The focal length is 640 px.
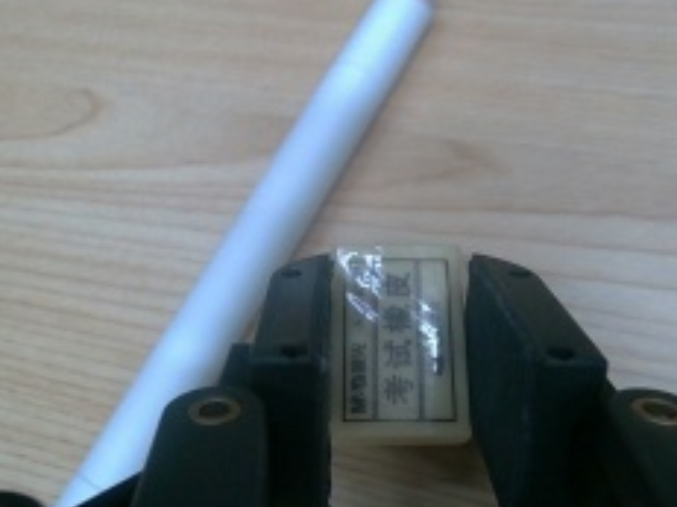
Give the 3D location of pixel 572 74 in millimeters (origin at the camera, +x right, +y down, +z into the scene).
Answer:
(49, -38, 136)

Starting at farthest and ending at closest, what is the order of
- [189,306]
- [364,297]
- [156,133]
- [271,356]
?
1. [156,133]
2. [189,306]
3. [364,297]
4. [271,356]

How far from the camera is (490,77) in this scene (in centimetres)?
13.8

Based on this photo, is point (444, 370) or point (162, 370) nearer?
point (444, 370)

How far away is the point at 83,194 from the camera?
0.137m

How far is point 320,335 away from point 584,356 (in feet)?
0.100

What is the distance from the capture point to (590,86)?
13.4 centimetres

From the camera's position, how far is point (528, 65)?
0.452ft

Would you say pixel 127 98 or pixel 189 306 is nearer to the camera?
pixel 189 306

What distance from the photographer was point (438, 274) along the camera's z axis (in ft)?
0.314

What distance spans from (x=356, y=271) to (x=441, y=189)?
1.58 inches

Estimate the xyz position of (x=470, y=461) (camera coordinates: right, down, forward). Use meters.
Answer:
(0.021, 0.034, 0.102)

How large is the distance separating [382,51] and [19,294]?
8.9 cm

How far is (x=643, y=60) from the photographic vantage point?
0.444 feet

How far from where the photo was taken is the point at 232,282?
11.7cm

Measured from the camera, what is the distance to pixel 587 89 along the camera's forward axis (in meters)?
0.134

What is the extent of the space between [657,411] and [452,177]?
0.226 feet

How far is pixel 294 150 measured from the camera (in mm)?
126

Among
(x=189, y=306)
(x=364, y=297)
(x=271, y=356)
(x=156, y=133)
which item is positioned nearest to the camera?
(x=271, y=356)

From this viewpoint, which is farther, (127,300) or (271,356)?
(127,300)

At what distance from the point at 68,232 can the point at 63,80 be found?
0.041 m

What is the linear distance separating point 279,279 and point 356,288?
1.2 cm

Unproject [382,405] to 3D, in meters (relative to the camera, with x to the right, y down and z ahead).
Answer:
(0.006, 0.021, 0.089)
